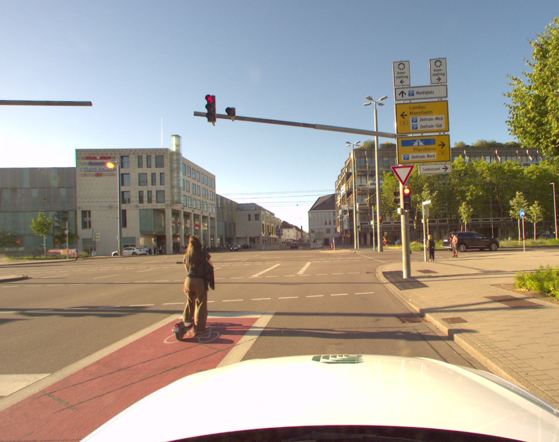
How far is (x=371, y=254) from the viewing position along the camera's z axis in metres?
24.6

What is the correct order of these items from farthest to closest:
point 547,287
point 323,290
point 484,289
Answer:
point 323,290 → point 484,289 → point 547,287

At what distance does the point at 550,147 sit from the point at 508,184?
61833 mm

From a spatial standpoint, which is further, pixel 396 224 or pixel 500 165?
pixel 396 224

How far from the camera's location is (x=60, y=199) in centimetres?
6900

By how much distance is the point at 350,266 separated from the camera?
15.9 m

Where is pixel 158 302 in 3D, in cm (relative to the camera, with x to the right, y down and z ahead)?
(-290, 202, 824)

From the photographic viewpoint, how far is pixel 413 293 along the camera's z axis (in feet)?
24.8

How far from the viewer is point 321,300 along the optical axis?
7.30 m

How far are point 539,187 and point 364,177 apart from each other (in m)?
39.5

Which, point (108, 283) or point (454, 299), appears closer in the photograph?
point (454, 299)

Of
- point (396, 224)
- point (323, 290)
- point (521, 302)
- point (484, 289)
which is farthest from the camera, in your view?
point (396, 224)

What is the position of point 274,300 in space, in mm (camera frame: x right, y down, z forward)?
(-55, 1962, 7677)

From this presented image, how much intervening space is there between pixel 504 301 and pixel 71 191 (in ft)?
255

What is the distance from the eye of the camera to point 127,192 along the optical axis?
6827 centimetres

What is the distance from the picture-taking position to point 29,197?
228ft

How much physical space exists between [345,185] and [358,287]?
59.1m

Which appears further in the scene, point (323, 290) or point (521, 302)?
point (323, 290)

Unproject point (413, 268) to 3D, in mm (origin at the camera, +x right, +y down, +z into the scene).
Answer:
(6207, 2155, 13217)

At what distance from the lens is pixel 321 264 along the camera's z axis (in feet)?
59.8

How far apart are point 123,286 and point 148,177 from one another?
60.0 m

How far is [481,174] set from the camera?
171ft

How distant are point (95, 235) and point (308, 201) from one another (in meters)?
47.4
